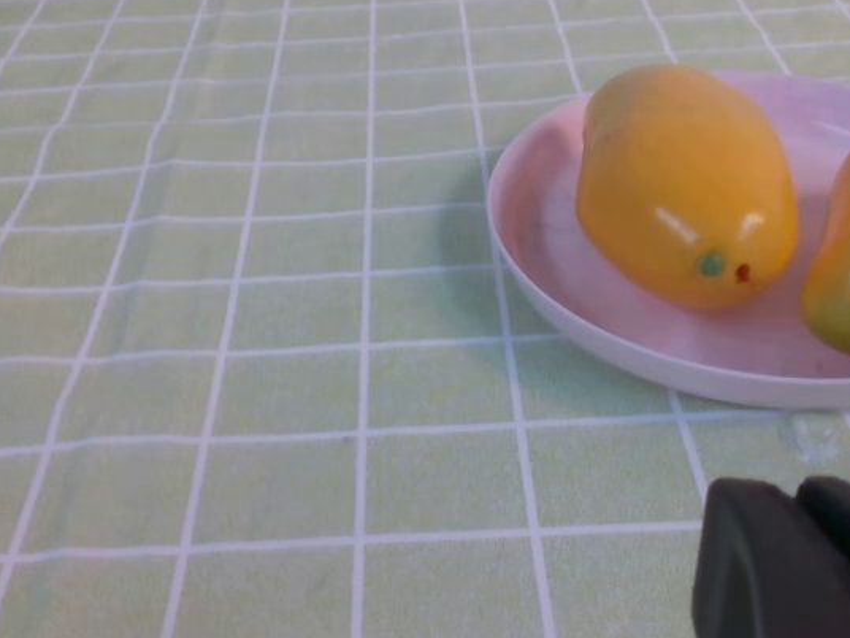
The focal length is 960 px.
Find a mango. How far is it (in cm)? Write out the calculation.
Location: (685, 184)
Edges: (579, 188), (793, 188)
Size in pixels = 793 - 579 = 214 px
Actual size ~ 6.5 cm
Depth = focal length * actual size / size in pixels = 960 * 6.5 / 214 = 29.2 cm
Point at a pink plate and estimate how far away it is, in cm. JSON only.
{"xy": [544, 257], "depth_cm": 35.2}
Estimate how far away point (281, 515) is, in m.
0.276
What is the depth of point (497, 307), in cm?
33.8
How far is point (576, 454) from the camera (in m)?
0.286
